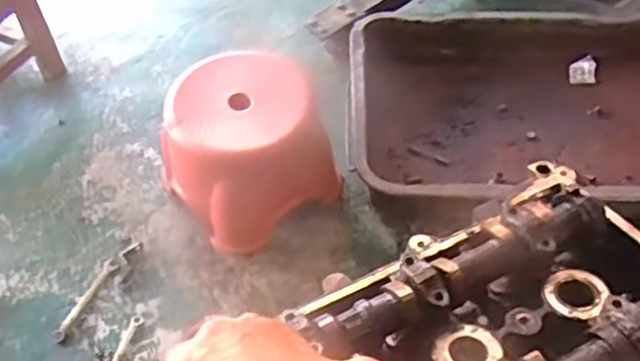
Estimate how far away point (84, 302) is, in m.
1.025
